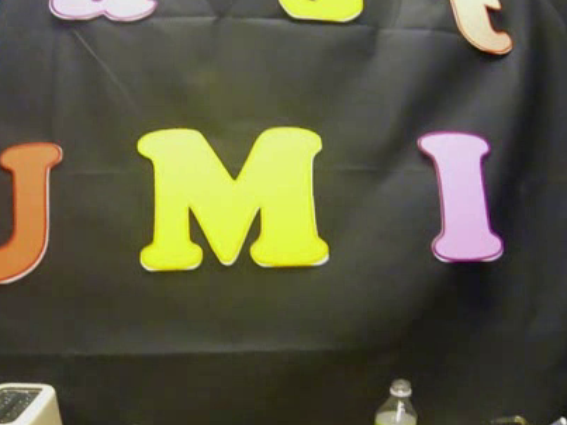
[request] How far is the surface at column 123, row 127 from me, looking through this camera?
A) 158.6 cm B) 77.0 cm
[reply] B) 77.0 cm
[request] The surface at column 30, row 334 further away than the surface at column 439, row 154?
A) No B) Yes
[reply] A) No
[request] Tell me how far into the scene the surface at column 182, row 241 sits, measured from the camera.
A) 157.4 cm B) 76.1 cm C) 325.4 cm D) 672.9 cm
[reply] B) 76.1 cm
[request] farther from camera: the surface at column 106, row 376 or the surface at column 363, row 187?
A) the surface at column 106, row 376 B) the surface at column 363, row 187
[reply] B) the surface at column 363, row 187
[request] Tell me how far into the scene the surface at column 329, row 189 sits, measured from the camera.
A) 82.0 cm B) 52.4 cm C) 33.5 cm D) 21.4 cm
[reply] A) 82.0 cm
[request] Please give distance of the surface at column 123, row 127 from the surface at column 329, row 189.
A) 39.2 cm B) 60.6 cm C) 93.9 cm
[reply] A) 39.2 cm
